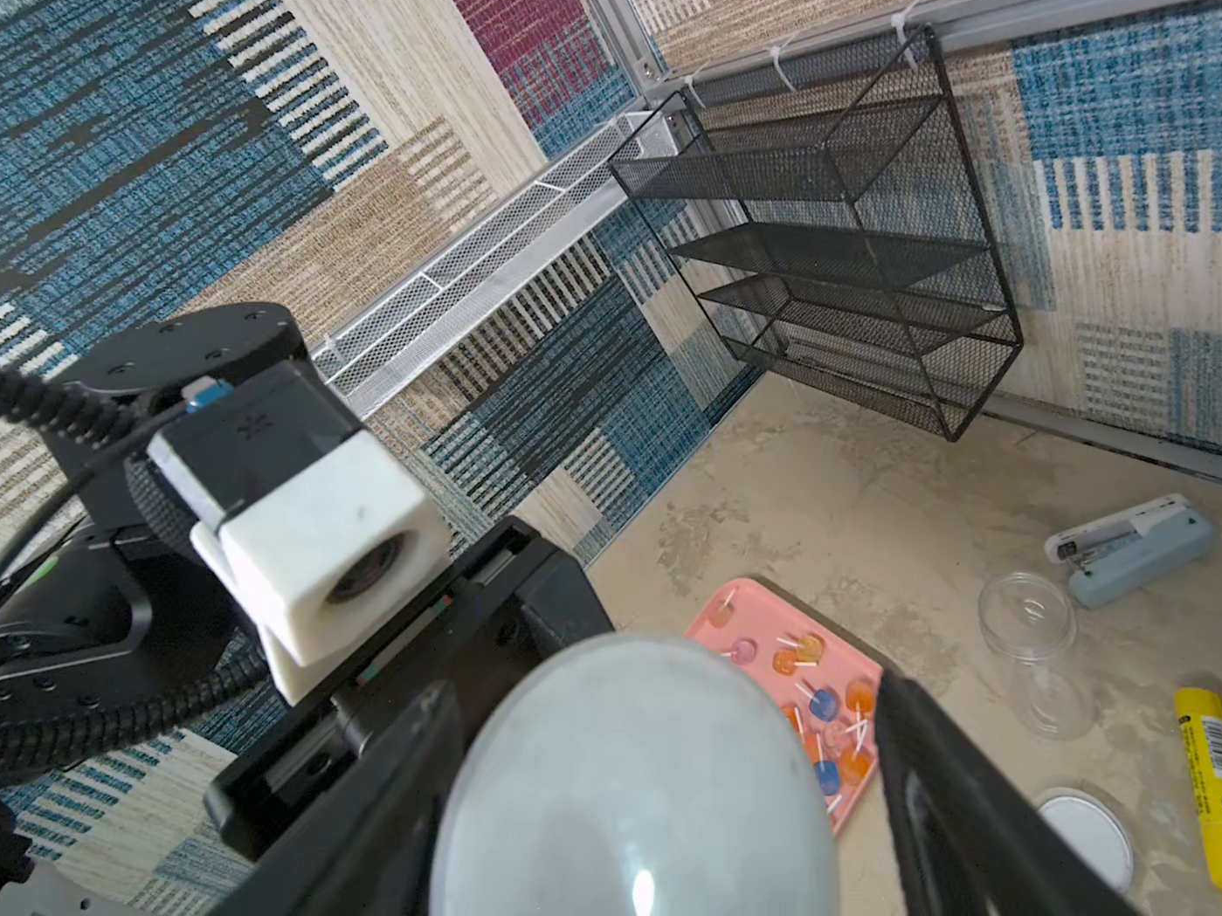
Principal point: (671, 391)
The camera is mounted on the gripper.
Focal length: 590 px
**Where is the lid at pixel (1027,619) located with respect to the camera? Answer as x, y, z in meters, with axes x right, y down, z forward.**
[0.226, 0.138, 0.373]

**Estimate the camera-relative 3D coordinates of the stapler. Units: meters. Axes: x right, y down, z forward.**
[0.356, 0.111, 0.447]

